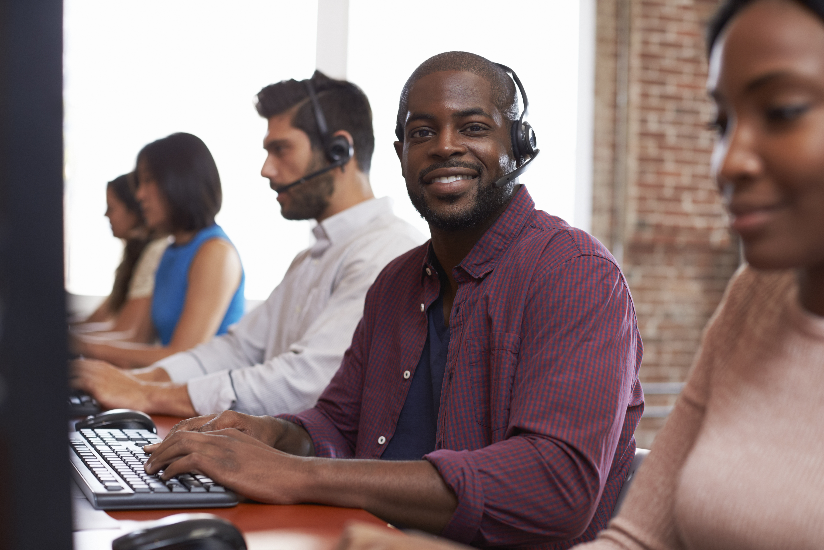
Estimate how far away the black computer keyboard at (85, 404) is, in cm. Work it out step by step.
Edge pixels: (68, 409), (101, 409)
True size ≈ 7.1 cm
Size in pixels = 101 - 68 = 33 px
Focal length ≈ 790 px
Distance = focal length · true size / size in pixels = 790 · 7.1 / 33 = 170.0 cm
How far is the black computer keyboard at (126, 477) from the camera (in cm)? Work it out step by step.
Edge pixels: (83, 493), (235, 493)
True size ≈ 19.1 cm
Size in pixels = 235 - 83 = 152 px
Distance = focal length · true size / size in pixels = 790 · 19.1 / 152 = 99.3 cm
